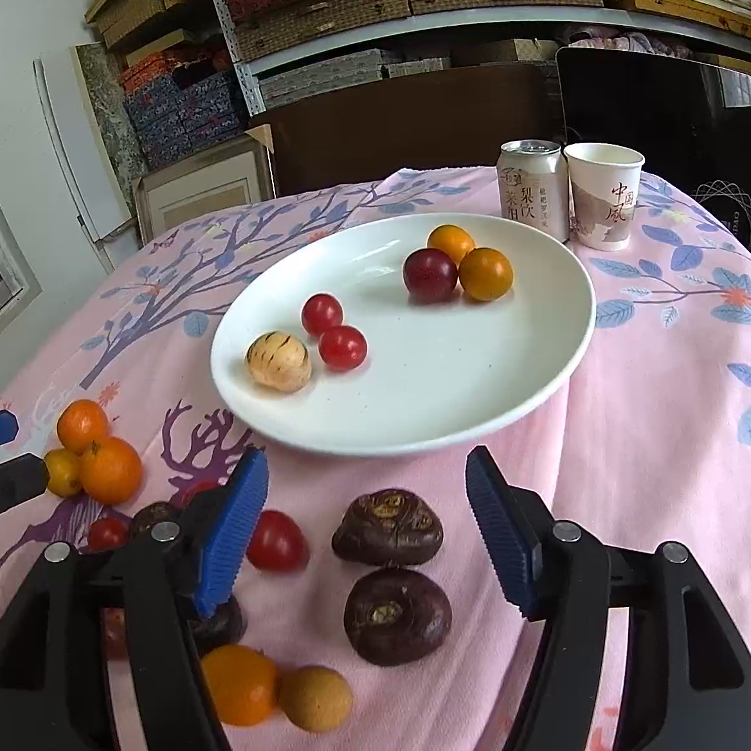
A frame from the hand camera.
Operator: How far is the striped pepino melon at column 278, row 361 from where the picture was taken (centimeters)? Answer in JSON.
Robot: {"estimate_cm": 22.2}
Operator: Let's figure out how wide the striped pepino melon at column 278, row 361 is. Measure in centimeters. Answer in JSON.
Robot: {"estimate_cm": 4.1}
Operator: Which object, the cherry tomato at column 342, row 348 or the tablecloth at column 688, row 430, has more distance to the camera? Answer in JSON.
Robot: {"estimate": "cherry tomato"}
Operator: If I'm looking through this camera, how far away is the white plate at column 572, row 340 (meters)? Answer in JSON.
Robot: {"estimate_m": 0.188}
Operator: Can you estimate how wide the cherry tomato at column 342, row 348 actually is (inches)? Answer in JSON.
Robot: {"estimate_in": 1.1}
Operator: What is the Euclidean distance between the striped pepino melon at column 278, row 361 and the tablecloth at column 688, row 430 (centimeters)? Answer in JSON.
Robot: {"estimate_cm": 22.8}
